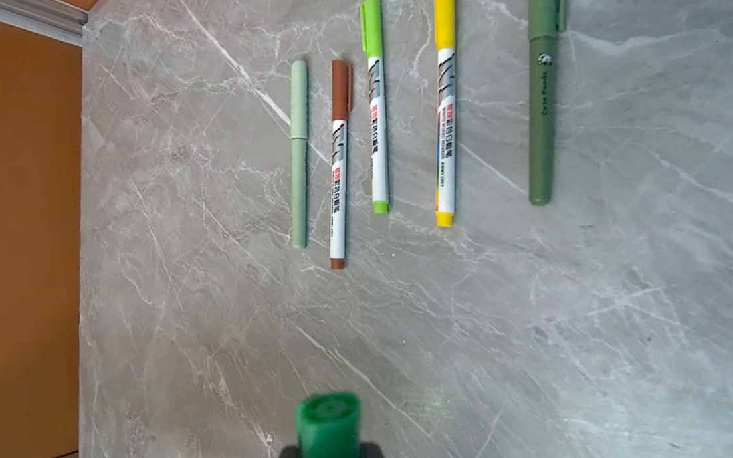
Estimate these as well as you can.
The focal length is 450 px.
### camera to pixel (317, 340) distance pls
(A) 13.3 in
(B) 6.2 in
(A) 13.3 in

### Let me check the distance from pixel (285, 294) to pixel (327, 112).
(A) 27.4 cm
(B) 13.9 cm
(B) 13.9 cm

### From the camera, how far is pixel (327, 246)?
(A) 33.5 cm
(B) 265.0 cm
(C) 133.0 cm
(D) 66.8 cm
(A) 33.5 cm

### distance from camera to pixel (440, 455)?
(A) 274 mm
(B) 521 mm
(A) 274 mm

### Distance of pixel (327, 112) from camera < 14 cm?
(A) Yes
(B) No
(B) No

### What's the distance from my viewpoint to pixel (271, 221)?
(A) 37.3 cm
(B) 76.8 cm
(A) 37.3 cm

